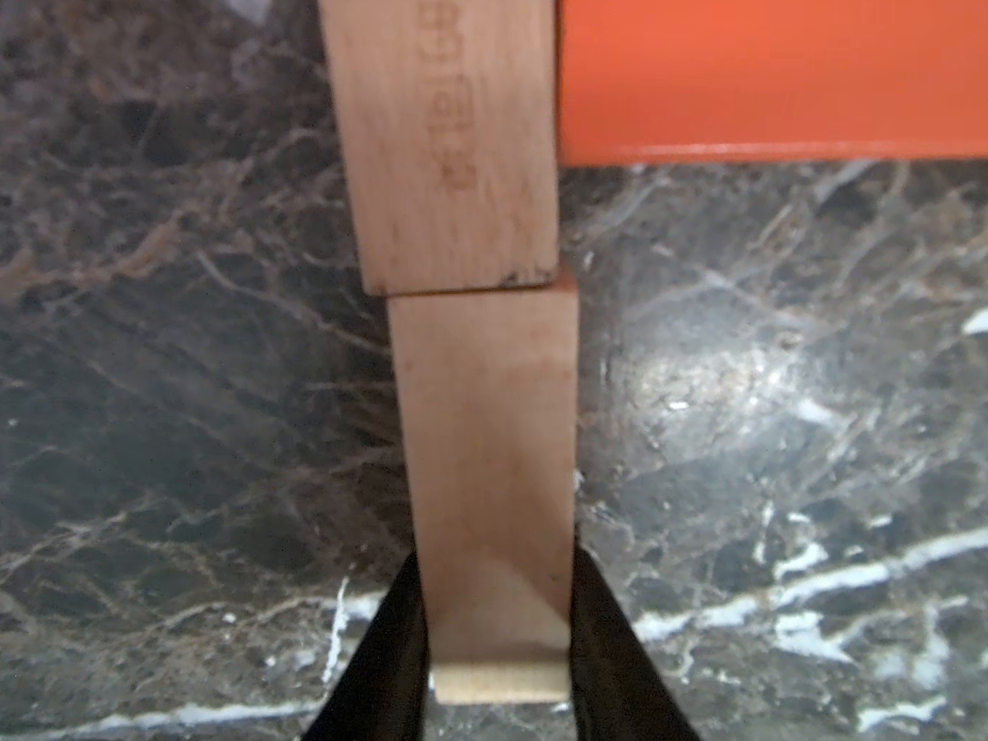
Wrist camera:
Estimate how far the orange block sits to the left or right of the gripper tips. Estimate: 30 mm right.
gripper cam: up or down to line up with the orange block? Move up in the image.
